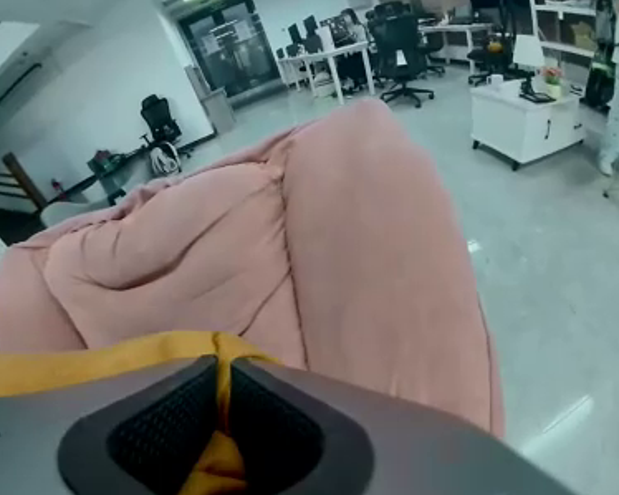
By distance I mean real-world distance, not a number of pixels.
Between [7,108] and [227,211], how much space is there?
5464 mm

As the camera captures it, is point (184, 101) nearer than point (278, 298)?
No

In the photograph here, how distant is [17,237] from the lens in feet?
6.960

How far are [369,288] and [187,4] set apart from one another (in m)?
6.010

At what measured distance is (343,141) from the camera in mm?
225

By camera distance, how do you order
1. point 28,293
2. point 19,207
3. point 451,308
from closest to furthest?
point 451,308 < point 28,293 < point 19,207

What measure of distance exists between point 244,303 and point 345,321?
0.108 m

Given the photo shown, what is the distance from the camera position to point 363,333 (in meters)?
0.220

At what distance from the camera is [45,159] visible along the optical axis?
258.7cm

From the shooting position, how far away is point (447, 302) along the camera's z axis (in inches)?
7.44

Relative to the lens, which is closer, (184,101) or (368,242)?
(368,242)

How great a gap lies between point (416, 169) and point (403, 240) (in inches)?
2.31

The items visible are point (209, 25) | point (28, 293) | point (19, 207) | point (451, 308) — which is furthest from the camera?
point (209, 25)

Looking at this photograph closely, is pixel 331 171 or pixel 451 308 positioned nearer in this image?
pixel 451 308

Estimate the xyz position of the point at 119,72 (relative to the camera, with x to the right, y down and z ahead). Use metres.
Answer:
(-2.723, -2.783, 2.545)

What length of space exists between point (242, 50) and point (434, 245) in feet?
19.042

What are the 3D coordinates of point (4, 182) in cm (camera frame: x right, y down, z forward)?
(-473.6, -101.7, 193.6)

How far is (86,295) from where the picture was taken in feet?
0.781

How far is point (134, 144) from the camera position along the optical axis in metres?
3.269

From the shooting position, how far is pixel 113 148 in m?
3.120

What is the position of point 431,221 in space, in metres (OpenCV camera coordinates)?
(0.095, -0.019, 0.198)

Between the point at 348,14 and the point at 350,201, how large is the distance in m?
3.935

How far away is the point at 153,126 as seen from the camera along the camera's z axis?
3089 millimetres
